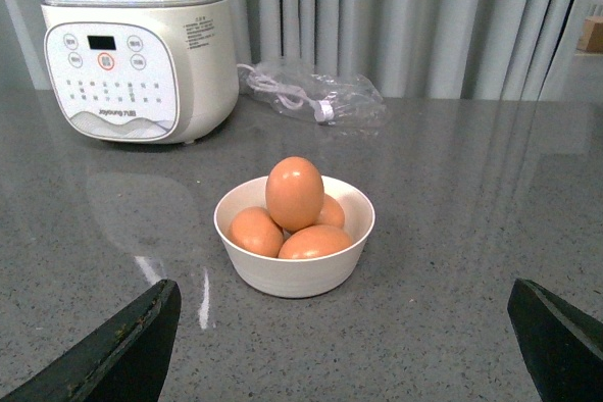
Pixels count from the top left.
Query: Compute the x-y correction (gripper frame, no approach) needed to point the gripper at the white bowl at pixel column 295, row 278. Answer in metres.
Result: Move 0.014 m left and 0.108 m down.
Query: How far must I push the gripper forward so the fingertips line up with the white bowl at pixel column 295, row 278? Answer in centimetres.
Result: The white bowl at pixel column 295, row 278 is 13.0 cm ahead.
